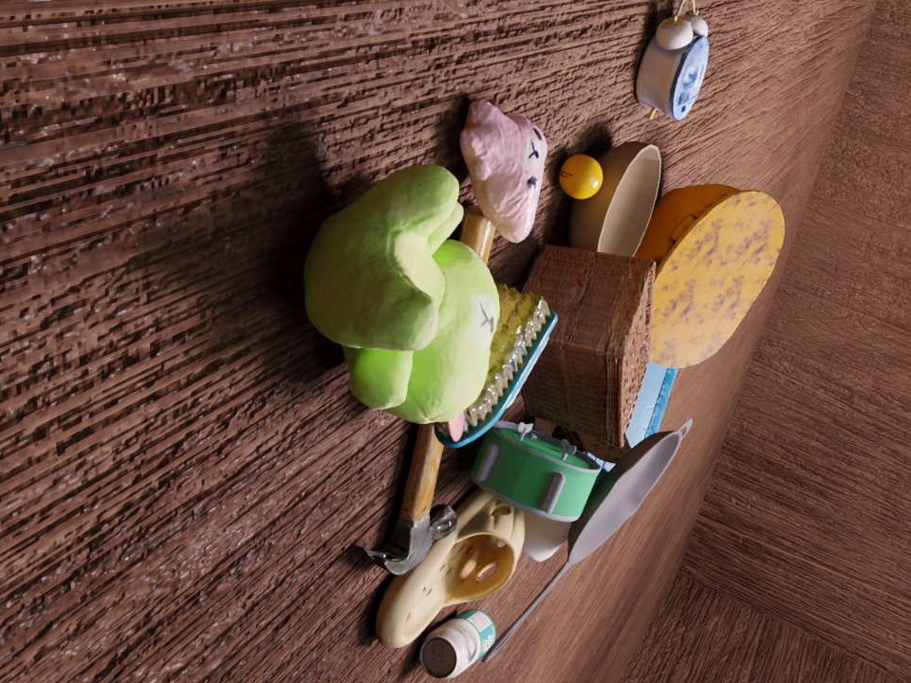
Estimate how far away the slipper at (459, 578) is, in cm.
89.4
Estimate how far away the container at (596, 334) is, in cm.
86.5
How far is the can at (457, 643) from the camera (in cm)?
98.5
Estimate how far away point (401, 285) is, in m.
0.495
